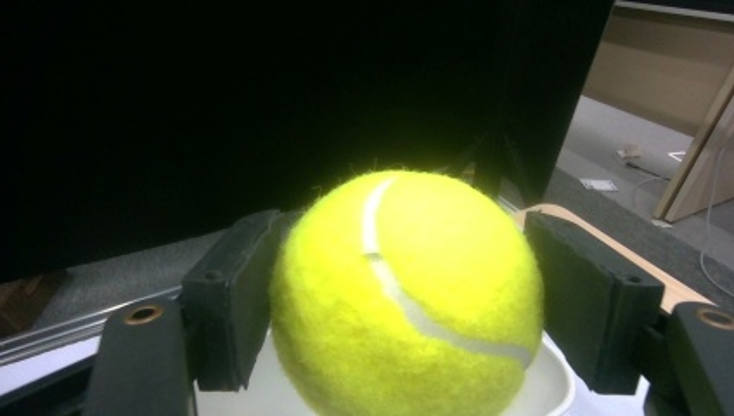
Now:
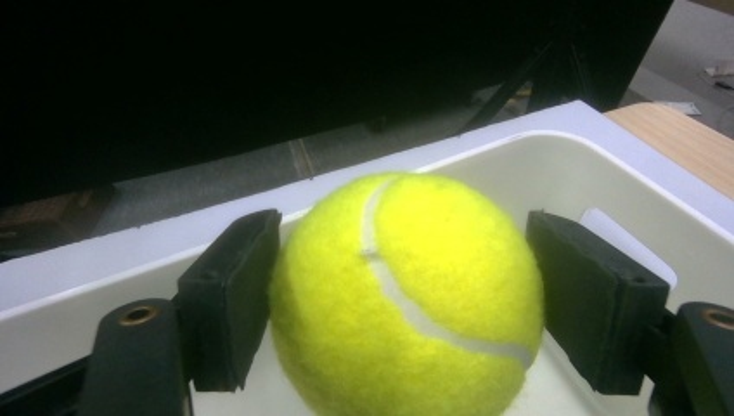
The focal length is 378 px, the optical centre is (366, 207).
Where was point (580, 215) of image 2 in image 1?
hidden
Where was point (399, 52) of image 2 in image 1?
[354, 141]
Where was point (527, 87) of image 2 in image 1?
[471, 167]
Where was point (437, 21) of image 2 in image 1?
[387, 115]
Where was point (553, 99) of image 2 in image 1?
[493, 179]
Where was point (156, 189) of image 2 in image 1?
[112, 272]
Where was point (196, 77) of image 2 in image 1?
[164, 165]
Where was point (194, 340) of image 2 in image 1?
on the gripper
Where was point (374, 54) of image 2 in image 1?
[332, 143]
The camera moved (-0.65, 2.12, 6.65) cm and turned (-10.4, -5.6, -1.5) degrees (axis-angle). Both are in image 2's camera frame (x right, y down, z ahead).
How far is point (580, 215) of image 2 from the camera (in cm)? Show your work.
Same point in image 1: hidden, so can't triangulate
Depth by eye ≈ 15.5 cm
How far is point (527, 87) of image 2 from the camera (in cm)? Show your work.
Same point in image 1: (471, 167)
Lens distortion: small
Corrected for the turn = (471, 167) rotated by (10.4, 5.6, 1.5) degrees = (519, 96)
Parallax in y = 96 − 87 = 9 px, too small to triangulate
Depth by eye ≈ 148.9 cm
